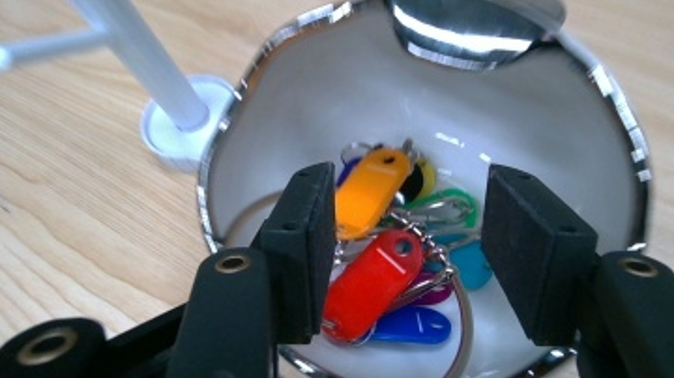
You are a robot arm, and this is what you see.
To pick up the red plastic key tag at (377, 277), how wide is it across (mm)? roughly 20mm
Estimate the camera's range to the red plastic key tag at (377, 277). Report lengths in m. roughly 0.149m
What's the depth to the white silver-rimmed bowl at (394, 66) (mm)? roughly 164mm
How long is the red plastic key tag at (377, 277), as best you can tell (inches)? roughly 1.8in
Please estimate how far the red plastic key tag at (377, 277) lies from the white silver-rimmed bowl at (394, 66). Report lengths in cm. roughly 8.3cm
